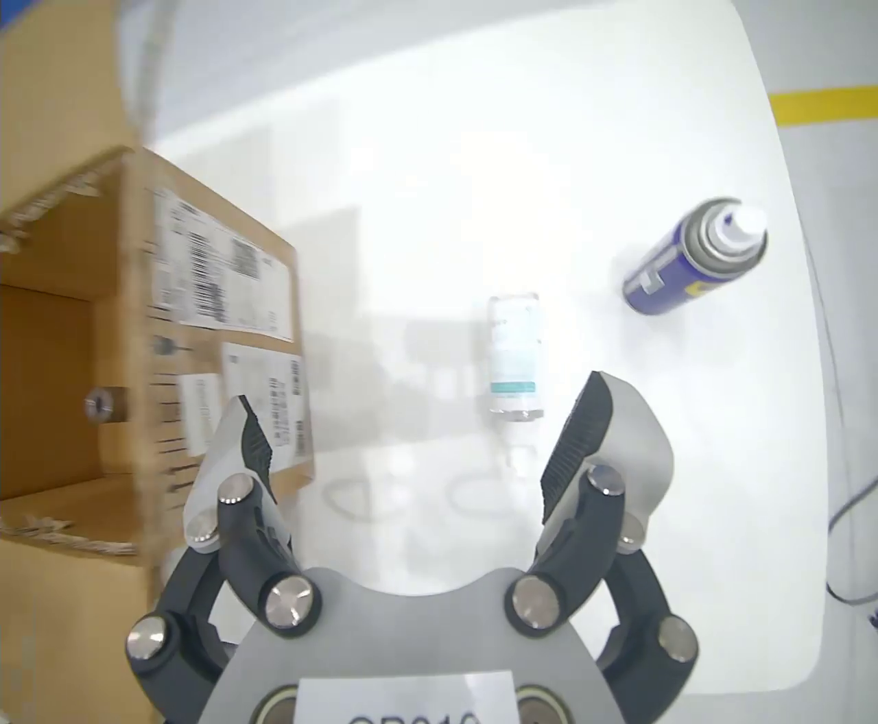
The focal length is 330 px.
What's the grasp width for the blue spray can (centimeters)?
4.0 centimetres

What depth would a depth sensor at the camera report for the blue spray can (centimeters)?
16.9 centimetres

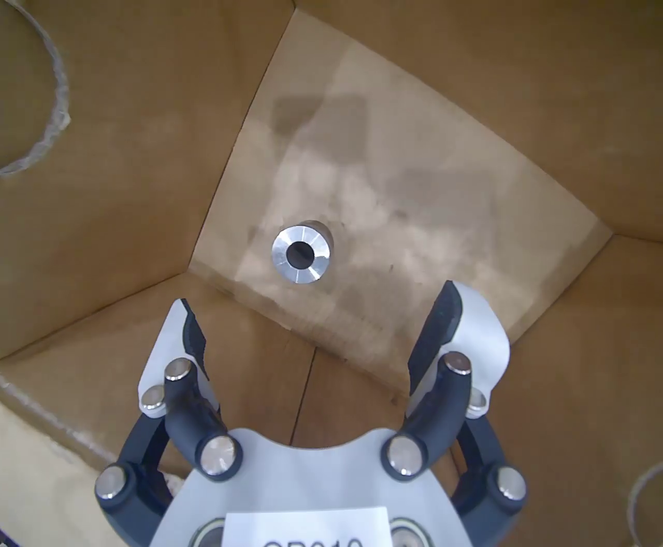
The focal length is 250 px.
What's the grasp width for the small metal cylinder (centimeters)?
4.1 centimetres

What depth would a depth sensor at the camera report for the small metal cylinder (centimeters)?
17.4 centimetres

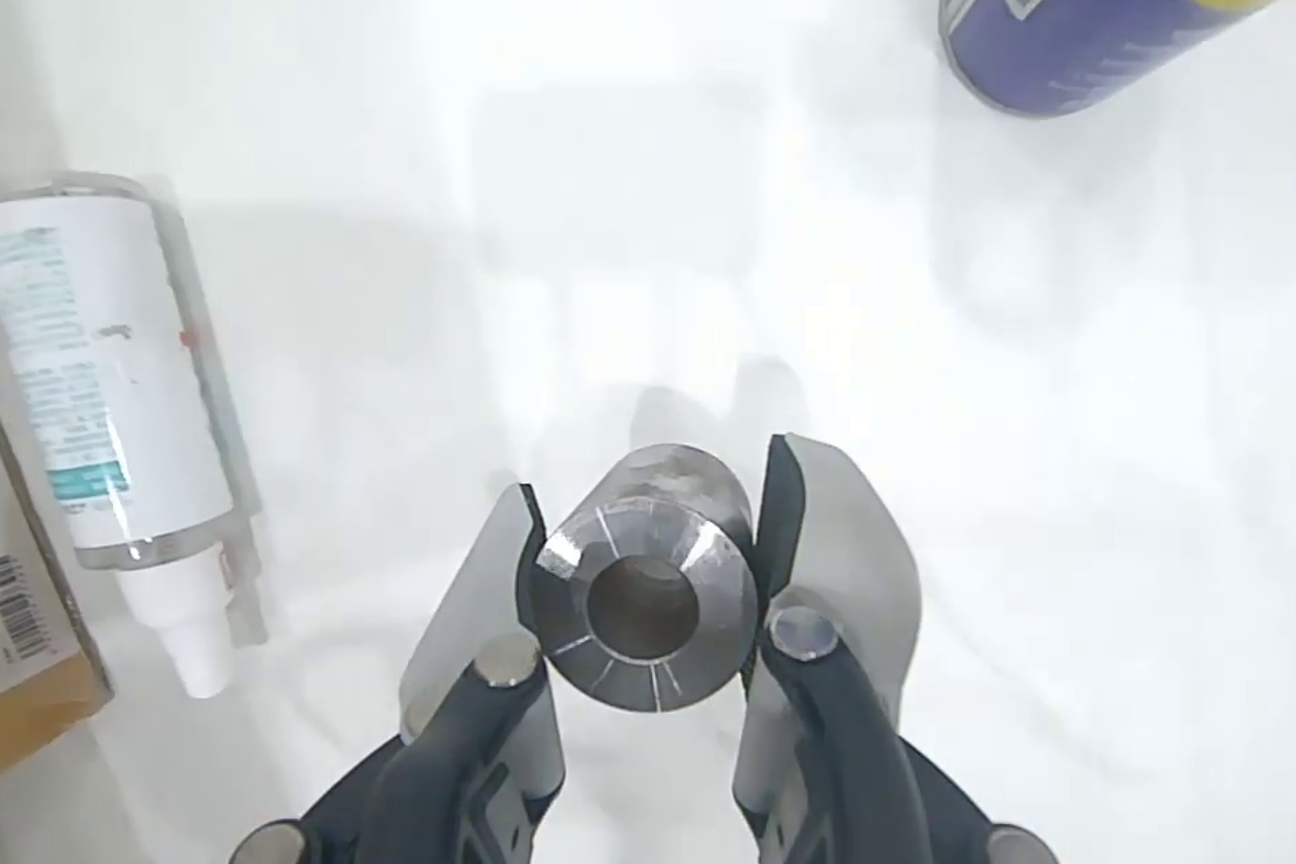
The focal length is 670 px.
What depth would a depth sensor at the camera report for the white bottle (centimeters)?
15.7 centimetres

